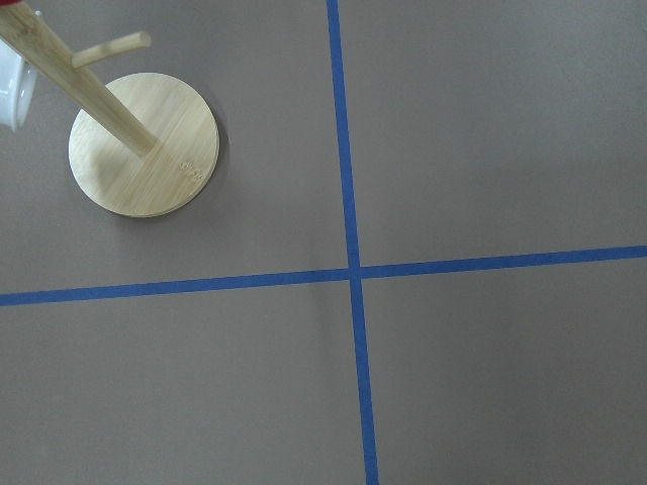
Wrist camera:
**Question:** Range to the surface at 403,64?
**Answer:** Somewhere near 0.422 metres.

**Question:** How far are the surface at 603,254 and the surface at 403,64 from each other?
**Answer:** approx 0.237 metres

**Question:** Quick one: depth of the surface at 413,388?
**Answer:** I'd say 0.383 metres.

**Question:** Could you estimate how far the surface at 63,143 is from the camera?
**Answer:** That's 0.416 metres.

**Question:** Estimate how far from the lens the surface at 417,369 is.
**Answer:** About 0.385 metres from the camera.

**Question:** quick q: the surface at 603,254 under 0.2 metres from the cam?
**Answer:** no

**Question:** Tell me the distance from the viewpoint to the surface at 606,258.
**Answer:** The camera is 0.396 metres from the surface at 606,258.

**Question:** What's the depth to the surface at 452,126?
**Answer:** The depth is 0.413 metres.

